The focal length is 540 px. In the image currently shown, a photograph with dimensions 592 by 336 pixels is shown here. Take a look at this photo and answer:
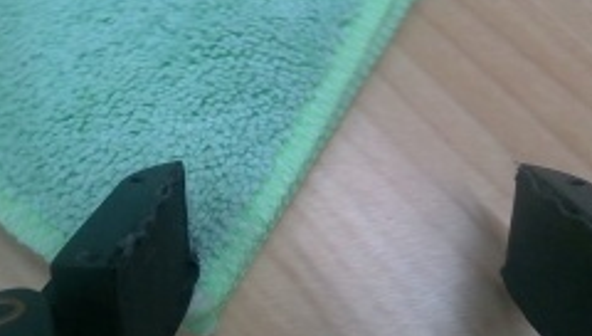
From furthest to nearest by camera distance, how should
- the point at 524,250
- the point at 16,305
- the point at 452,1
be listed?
the point at 452,1
the point at 524,250
the point at 16,305

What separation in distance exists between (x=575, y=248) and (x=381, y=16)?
0.202 ft

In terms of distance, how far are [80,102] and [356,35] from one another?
0.056 m

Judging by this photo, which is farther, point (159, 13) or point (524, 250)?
point (159, 13)

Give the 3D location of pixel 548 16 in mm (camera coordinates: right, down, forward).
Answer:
(62, -37, 131)

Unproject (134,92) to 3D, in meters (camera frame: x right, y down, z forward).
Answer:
(-0.031, -0.015, 0.104)

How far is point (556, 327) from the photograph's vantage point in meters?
0.077

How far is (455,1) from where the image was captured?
0.435ft

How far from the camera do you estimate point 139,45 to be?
11.0 centimetres

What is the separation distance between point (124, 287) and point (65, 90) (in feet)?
0.181

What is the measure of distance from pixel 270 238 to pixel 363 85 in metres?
0.039

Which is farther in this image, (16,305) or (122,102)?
(122,102)

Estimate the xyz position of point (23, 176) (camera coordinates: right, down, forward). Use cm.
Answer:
(-5.0, 0.2, 9.9)

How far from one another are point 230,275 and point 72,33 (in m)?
0.061

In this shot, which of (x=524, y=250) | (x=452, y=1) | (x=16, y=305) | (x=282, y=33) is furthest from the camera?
(x=452, y=1)

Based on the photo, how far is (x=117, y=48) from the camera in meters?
0.110

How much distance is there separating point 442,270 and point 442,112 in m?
0.036

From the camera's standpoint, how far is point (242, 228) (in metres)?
0.096

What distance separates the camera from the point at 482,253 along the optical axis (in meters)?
0.108

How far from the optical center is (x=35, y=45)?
0.112m

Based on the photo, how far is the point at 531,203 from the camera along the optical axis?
0.271 feet

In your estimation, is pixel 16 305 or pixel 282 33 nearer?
pixel 16 305

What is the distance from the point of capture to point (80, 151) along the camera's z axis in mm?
100
